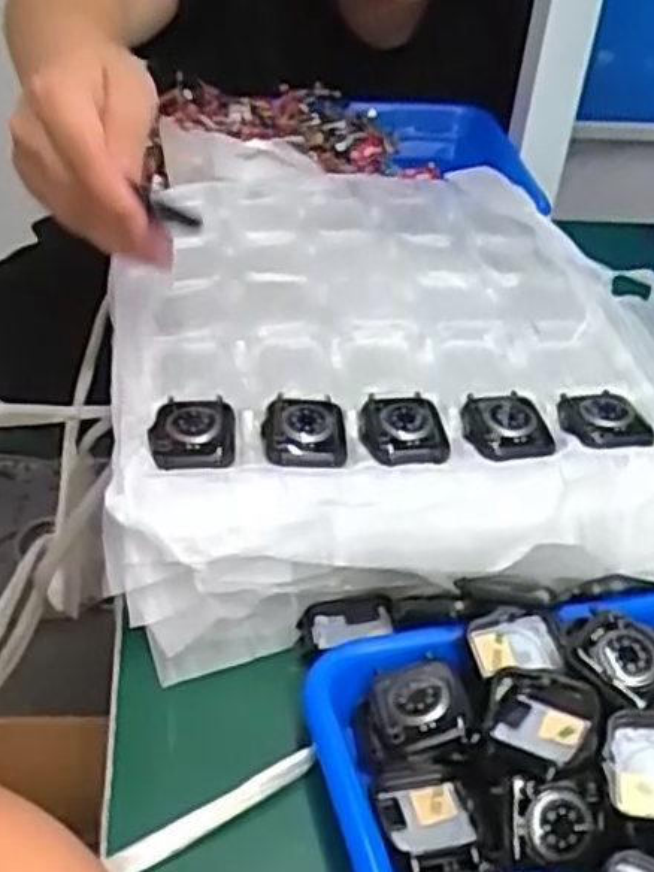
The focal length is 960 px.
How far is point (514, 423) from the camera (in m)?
0.46
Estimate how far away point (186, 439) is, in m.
0.45
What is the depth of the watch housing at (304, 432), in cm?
45.4
